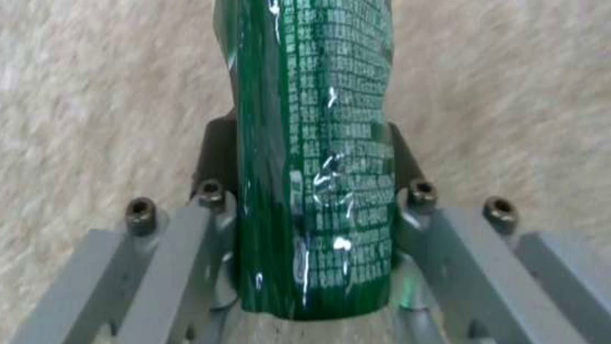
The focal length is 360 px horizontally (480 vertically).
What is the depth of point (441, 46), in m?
0.148
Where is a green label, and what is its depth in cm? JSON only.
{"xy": [315, 134], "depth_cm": 8.7}
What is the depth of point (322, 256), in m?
0.084
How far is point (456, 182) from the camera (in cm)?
14.2
